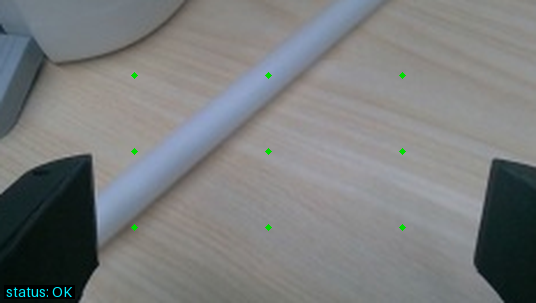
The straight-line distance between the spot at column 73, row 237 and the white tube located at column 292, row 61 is 105 millimeters.
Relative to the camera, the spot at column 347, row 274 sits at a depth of 135 millimeters.
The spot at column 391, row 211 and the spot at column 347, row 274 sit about 23 millimeters from each other.
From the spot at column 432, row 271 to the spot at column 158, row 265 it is 73 millimeters.
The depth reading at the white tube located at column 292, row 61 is 164 millimeters.
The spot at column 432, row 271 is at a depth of 135 millimeters.
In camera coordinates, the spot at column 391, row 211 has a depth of 144 millimeters.
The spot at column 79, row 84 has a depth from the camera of 169 millimeters.
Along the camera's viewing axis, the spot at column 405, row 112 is 162 millimeters out.
